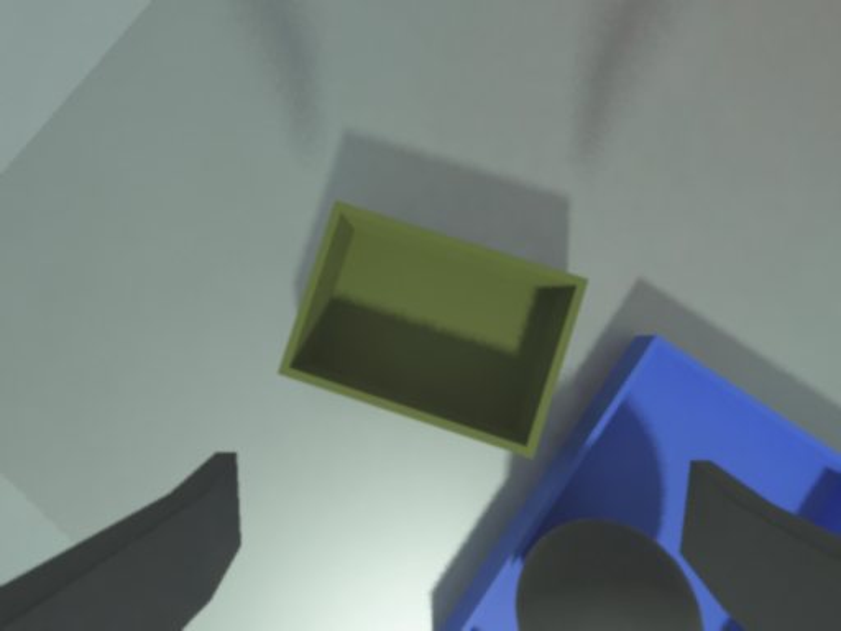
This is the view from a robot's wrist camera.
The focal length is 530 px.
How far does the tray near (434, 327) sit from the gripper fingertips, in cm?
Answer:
11 centimetres
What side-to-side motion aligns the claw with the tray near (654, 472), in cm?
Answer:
9 centimetres right
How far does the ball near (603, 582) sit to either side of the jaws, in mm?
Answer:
47 millimetres right
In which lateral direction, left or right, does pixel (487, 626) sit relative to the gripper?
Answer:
right
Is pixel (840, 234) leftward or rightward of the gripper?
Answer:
right
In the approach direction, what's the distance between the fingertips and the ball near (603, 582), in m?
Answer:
0.04 metres
